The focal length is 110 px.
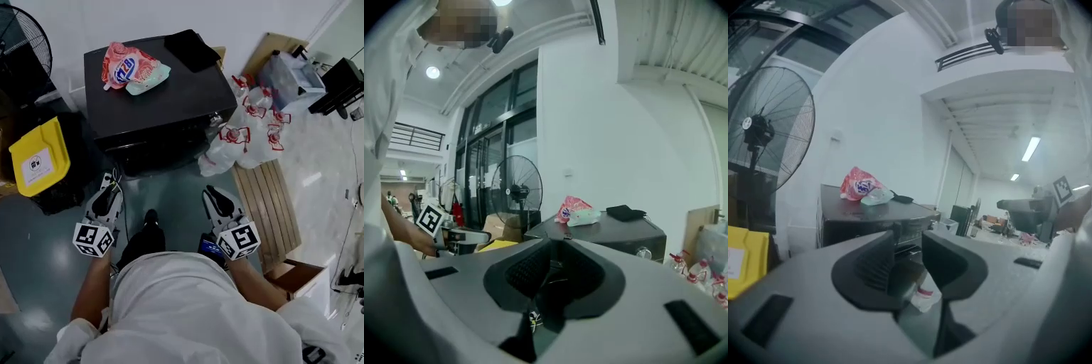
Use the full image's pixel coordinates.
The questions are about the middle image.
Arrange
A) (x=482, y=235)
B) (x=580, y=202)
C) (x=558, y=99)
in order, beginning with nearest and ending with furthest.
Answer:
(x=482, y=235) → (x=580, y=202) → (x=558, y=99)

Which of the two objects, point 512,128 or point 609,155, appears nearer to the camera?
point 609,155

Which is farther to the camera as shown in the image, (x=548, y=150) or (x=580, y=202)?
(x=548, y=150)

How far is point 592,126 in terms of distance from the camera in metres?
1.06

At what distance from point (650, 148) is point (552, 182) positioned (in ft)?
3.81

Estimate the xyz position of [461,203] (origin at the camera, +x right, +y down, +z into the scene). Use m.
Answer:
(-2.453, 0.598, 2.687)

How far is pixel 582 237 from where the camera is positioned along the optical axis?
373 millimetres

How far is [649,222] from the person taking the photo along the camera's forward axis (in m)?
0.35

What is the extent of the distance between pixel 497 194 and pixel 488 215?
20.85 inches

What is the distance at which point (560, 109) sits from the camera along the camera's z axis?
1.25 meters

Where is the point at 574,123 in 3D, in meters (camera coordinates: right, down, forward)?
(0.328, -0.692, 1.158)

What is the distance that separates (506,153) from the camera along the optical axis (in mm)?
2080

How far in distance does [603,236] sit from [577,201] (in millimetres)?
290

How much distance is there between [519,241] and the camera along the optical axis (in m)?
1.56

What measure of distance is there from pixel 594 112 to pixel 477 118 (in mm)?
3673

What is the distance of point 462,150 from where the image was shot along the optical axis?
3.06 meters

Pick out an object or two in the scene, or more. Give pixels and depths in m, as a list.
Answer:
- round knob [641, 251]: 0.232 m

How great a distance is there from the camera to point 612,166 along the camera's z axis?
3.185 ft
